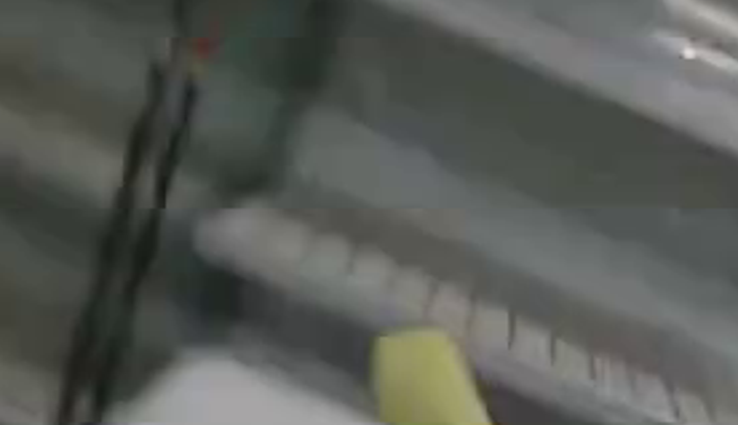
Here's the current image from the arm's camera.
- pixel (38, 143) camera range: 1128 millimeters
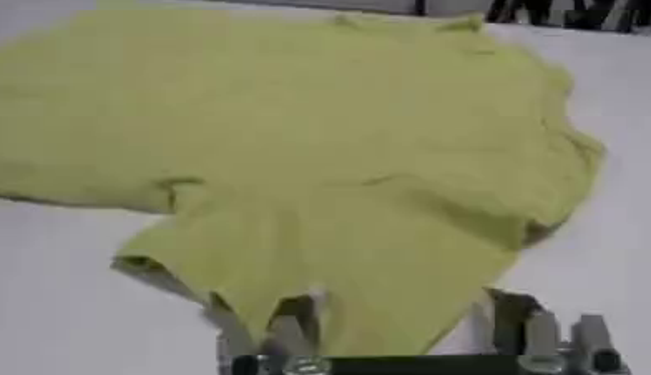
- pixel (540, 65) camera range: 442 millimeters
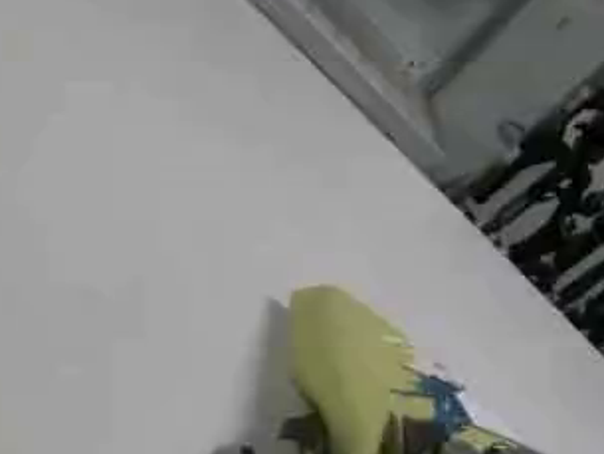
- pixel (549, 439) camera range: 367 millimeters
